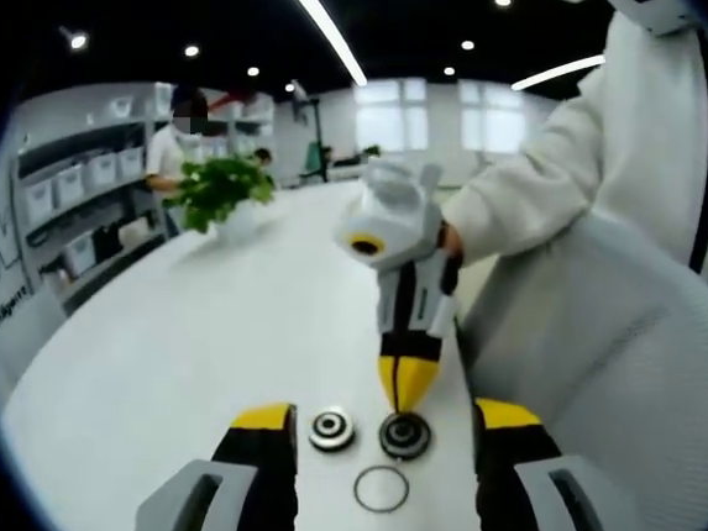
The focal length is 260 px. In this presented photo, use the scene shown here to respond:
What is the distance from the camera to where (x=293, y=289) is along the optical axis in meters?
0.467

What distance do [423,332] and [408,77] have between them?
5.526 metres

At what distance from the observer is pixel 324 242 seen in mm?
677

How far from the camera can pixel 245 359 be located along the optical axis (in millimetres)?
309

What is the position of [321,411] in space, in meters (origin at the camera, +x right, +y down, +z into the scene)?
(-0.031, 0.131, 0.210)

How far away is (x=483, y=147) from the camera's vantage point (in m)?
4.364

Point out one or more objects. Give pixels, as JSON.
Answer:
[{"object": "thin black rubber ring", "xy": [381, 487]}]

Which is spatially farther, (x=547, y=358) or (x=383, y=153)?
(x=383, y=153)

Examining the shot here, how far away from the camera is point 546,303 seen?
19.4 cm

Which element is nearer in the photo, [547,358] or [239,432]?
[239,432]

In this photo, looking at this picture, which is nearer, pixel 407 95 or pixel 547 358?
pixel 547 358

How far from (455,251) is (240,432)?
208 millimetres

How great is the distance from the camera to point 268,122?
397.1 cm

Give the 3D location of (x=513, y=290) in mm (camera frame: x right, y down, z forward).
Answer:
(171, 25, 245)

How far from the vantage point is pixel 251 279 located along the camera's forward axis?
0.529 meters

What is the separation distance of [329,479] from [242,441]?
0.480 ft

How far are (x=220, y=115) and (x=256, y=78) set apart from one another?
5.479ft

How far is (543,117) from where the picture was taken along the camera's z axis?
3830 millimetres
